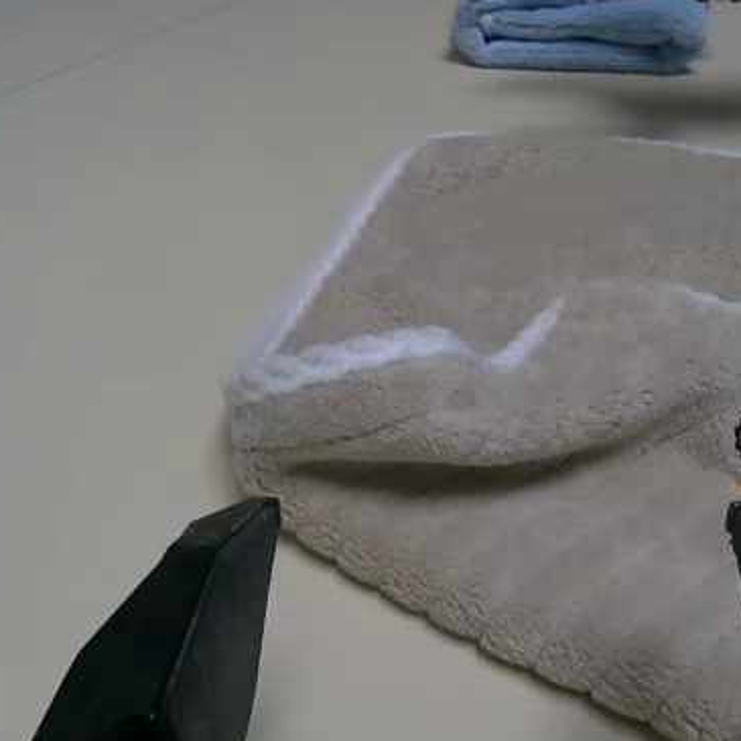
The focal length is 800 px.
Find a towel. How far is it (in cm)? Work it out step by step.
Position in the image: (522, 21)
Endpoints: (458, 6), (706, 19)
Span in pixels = sqrt((706 - 458)^2 + (19 - 6)^2) = 248 px
Physical span ≈ 14.8 cm
Distance from the camera = focal length * physical span / span in pixels = 800 * 14.8 / 248 = 47.7 cm
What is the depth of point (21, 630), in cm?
19.0
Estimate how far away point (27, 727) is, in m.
0.171
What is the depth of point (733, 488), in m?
0.214
